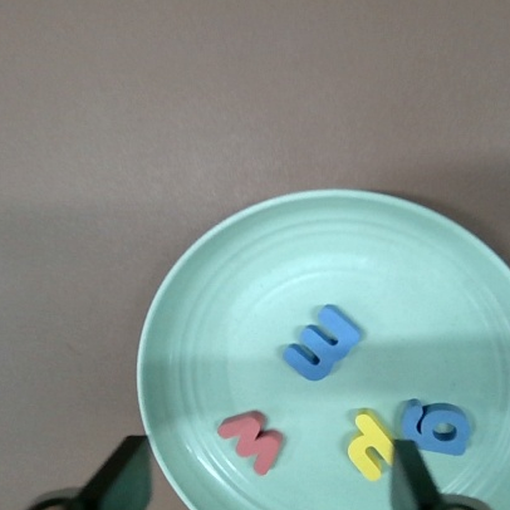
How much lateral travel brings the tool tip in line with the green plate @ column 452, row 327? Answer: 3.3 inches to the right
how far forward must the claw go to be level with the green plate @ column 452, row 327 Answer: 2.9 inches
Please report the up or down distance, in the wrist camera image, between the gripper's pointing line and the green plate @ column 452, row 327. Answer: 1.4 inches up
